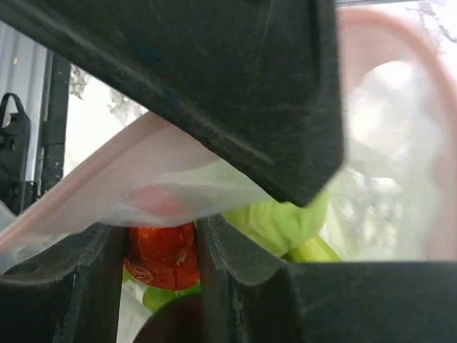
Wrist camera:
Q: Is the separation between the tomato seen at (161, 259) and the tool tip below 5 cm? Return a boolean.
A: true
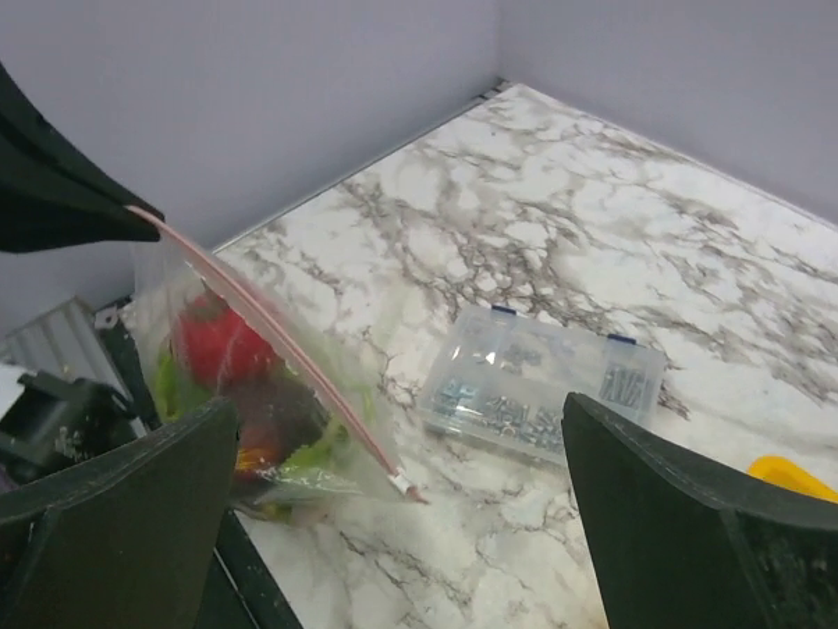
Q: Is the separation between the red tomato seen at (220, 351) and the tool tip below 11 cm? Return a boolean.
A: false
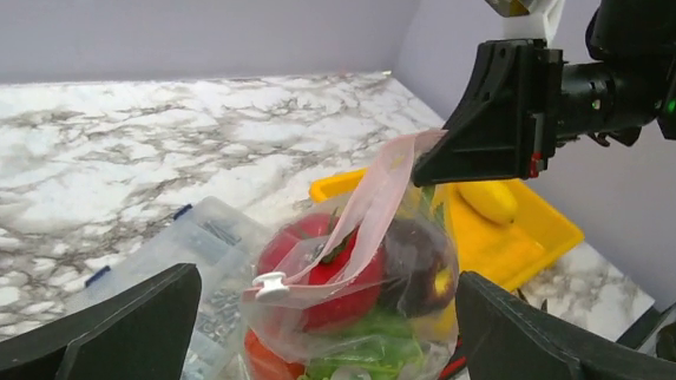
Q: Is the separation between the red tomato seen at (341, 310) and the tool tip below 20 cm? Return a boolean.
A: true
